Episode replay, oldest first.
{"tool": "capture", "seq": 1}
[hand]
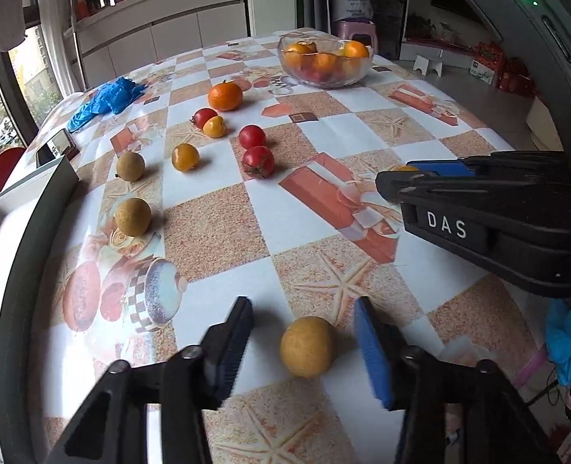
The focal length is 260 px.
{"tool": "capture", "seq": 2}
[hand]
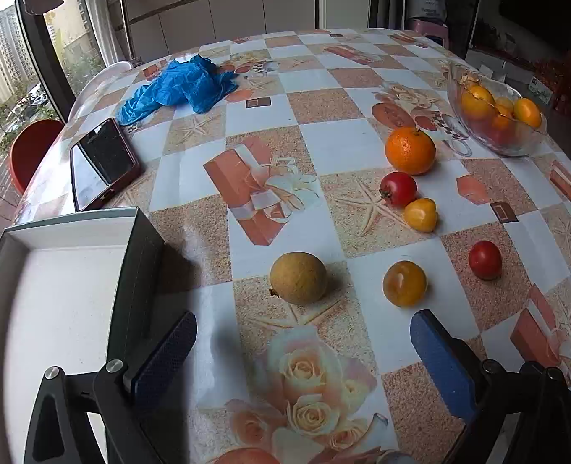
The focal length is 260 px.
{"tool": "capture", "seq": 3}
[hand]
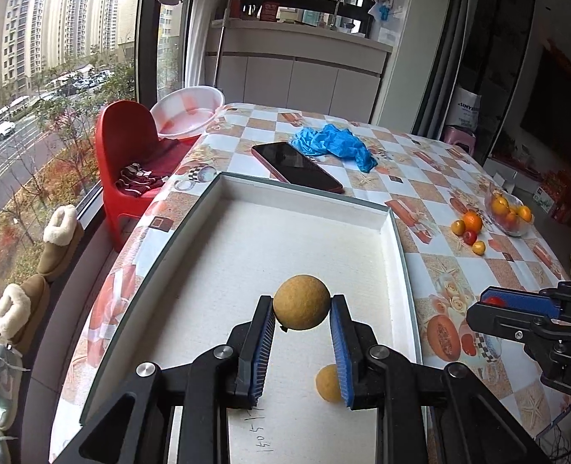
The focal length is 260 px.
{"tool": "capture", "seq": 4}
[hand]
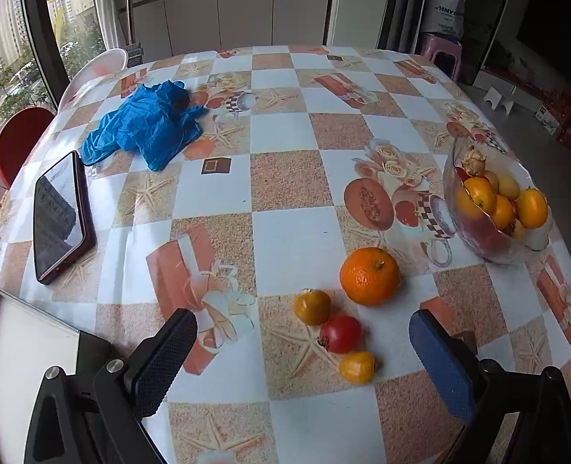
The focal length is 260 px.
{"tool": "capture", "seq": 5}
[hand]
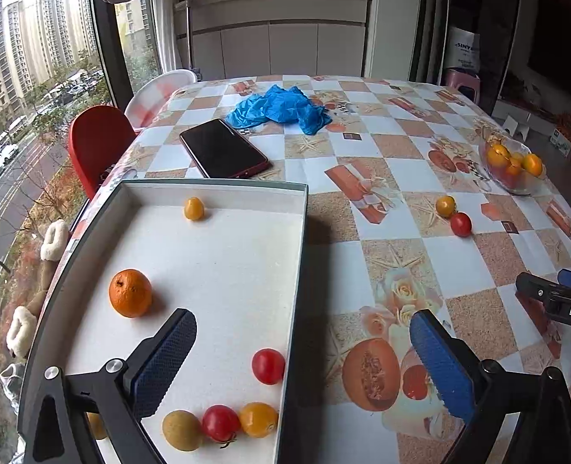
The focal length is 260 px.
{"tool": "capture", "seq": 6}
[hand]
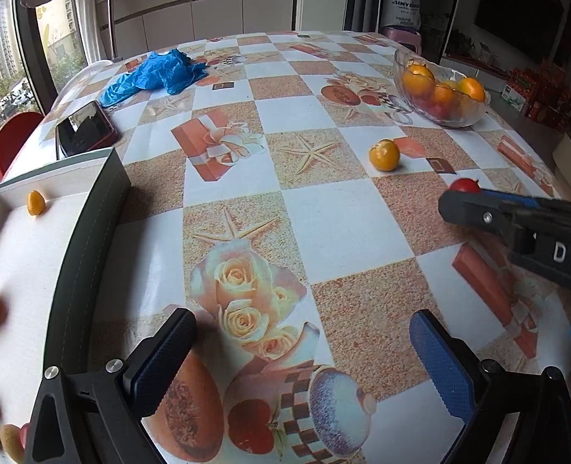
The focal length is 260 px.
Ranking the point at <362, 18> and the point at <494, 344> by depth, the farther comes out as the point at <362, 18>.
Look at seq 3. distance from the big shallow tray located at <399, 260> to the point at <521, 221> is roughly 32cm
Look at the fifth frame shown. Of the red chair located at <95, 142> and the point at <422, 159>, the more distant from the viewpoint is the red chair located at <95, 142>.
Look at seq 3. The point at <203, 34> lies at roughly 119cm from the camera.
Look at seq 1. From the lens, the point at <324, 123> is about 23cm away.
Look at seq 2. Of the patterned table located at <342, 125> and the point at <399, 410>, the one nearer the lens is the point at <399, 410>.
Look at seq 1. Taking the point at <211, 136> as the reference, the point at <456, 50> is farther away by 156cm.
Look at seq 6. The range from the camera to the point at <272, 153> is 19cm.
